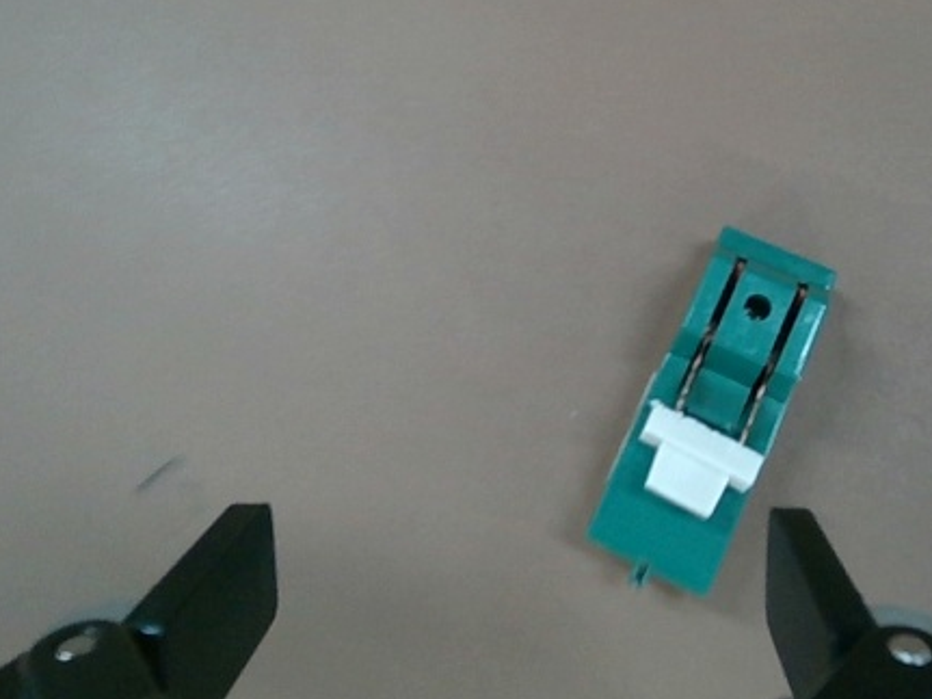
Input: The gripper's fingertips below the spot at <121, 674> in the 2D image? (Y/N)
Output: N.
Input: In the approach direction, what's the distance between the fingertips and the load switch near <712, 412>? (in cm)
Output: The approach depth from the fingertips to the load switch near <712, 412> is about 10.6 centimetres.
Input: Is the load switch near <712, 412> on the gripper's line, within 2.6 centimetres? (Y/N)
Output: N
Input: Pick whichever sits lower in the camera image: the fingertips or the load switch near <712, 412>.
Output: The fingertips are lower in the camera image.
